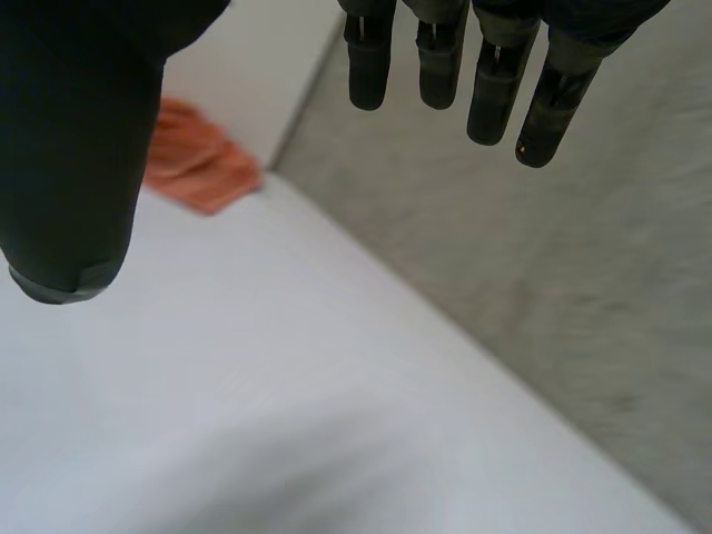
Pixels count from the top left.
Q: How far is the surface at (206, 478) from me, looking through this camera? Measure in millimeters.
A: 247 mm
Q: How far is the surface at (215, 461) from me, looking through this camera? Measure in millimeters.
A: 260 mm
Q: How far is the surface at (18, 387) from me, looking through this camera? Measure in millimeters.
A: 240 mm
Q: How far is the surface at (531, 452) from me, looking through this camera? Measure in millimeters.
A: 469 mm
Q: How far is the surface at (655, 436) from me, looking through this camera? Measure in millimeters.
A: 535 mm
